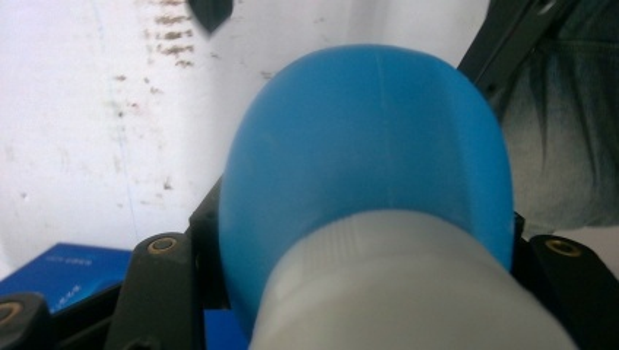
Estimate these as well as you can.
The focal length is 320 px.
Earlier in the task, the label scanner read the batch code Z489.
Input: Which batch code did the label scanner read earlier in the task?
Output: Batch code Z489
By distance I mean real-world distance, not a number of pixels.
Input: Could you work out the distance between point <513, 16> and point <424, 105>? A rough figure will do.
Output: About 2 inches.
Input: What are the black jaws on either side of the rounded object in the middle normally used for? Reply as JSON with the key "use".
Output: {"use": "gripping and holding objects"}
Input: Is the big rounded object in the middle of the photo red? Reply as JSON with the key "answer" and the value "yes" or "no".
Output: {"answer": "no"}
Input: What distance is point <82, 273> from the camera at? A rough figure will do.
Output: About 12 inches.
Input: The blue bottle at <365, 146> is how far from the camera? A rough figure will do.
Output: About 3 inches.
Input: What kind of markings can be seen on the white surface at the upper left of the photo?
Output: It has small, scattered brownish smudges and specks.
